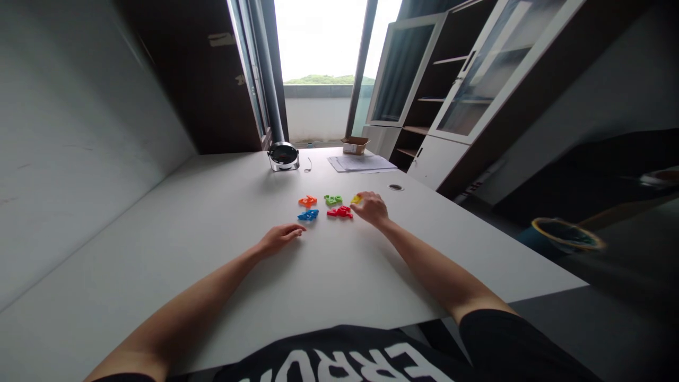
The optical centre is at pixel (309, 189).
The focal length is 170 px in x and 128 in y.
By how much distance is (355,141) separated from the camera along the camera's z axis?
1.06 meters

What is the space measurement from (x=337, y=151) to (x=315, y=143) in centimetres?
213.9

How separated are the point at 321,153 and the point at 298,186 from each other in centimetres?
50.0

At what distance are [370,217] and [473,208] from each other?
1974mm

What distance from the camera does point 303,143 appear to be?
322.6cm

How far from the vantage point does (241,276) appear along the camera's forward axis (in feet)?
1.15

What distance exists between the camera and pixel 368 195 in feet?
1.66

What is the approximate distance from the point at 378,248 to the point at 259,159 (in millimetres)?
893

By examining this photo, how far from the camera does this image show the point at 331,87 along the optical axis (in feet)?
8.40

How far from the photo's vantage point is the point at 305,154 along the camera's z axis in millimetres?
1081

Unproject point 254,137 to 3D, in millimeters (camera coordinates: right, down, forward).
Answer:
(-363, -456, 1086)

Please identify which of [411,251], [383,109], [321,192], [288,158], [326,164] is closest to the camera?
[411,251]

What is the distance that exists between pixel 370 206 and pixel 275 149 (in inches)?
23.11

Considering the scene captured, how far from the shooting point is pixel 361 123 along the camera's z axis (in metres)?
2.07

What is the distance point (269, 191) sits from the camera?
2.259 feet

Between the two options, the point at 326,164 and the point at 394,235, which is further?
the point at 326,164

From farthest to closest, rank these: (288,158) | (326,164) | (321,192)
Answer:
(326,164) → (288,158) → (321,192)

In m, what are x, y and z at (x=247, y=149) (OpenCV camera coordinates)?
(-0.419, -0.361, 1.101)

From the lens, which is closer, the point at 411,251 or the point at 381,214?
the point at 411,251

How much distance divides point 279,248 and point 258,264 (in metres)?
0.06

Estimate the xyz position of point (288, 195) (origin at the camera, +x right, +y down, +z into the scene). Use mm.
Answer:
(-85, 28, 666)

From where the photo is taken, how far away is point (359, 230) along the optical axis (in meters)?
0.51
